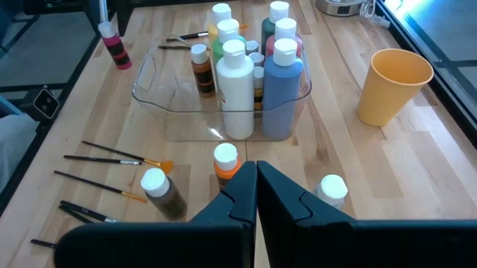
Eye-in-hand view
What's the minimum gripper opening that fits around the white cap at (154,182) (cm)? Reply in plain English.
Answer:
Around 3.2 centimetres across.
What's the minimum gripper opening that fits around the orange cup at (401,71) (cm)? Reply in plain English.
Answer:
Around 7.6 centimetres across.
Is the white cap at (154,182) nearer the camera than the orange cup at (401,71), or is it the reverse? Reply in plain English.
Answer:
Closer: the white cap
Find the depth of the white-capped small paint bottle at (330,190). [cm] Reply in plain English.
Answer:
I'd say 24.3 centimetres.
How far does the white cap at (154,182) sit from the orange cup at (401,71) (cm)? Reply in plain English.
Answer:
Somewhere around 39.5 centimetres.
